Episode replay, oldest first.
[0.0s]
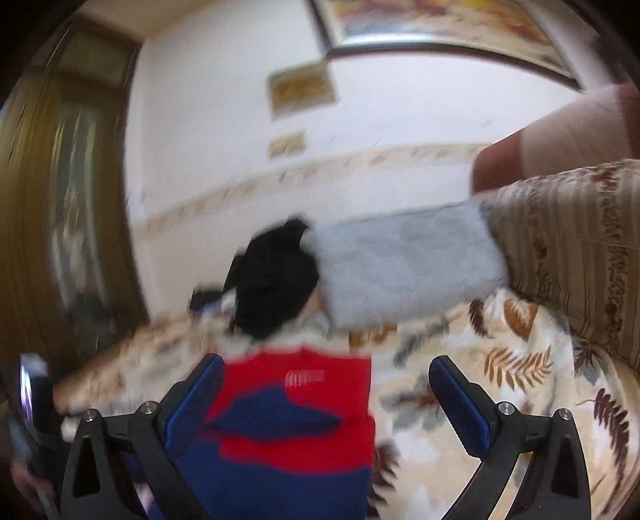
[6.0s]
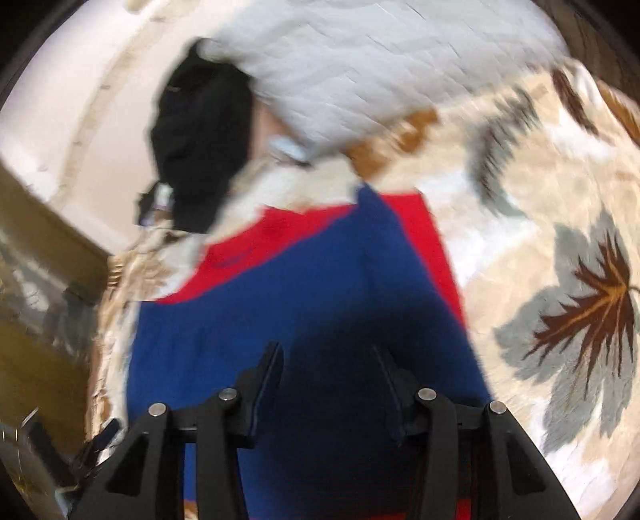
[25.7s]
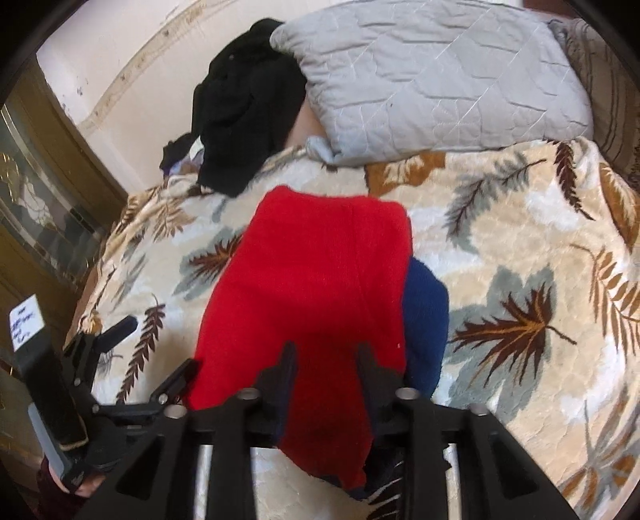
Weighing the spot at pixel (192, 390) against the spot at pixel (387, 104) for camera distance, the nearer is the spot at pixel (192, 390).
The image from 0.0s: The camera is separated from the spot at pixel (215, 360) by 0.10 meters.
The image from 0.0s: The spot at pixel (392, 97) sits 0.88 meters from the camera.
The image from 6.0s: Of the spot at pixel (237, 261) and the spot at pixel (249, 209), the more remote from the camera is the spot at pixel (249, 209).
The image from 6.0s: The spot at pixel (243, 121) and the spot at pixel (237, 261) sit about 0.28 meters from each other.
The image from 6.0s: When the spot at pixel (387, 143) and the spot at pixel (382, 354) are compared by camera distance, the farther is the spot at pixel (387, 143).
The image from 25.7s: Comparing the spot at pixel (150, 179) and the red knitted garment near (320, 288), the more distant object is the spot at pixel (150, 179).
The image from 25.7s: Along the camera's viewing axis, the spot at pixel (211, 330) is 0.20 meters out.
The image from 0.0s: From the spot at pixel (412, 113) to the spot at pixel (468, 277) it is 0.82 meters.
